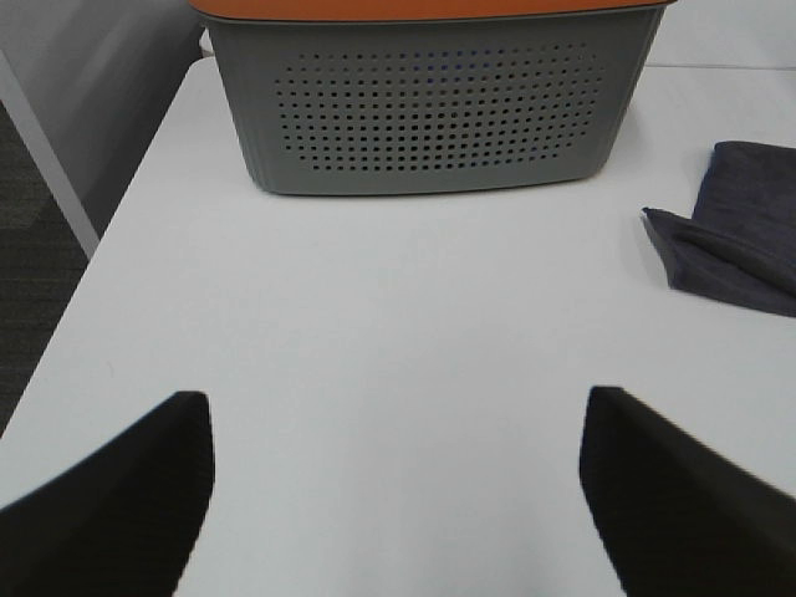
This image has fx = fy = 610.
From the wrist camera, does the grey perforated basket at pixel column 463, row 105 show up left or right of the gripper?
Right.
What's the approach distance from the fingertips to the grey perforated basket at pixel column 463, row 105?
0.387 meters.
